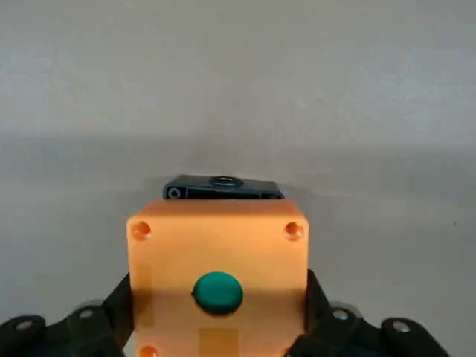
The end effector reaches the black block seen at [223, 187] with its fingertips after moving 1 millimeter left, 45 millimeters up and 20 millimeters forward.
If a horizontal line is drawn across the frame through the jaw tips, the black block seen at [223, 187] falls above it.
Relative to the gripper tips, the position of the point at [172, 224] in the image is higher.
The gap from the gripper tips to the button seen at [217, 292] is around 30 millimeters.
